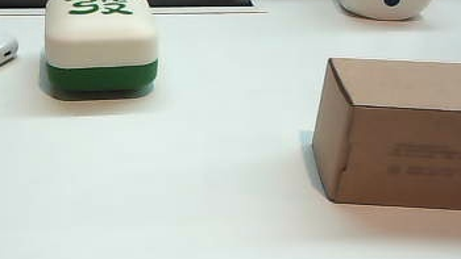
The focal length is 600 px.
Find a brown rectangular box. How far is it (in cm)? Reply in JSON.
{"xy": [448, 136], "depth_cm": 33.3}
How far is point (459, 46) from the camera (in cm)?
56.1
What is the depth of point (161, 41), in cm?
55.7
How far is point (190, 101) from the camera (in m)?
0.459
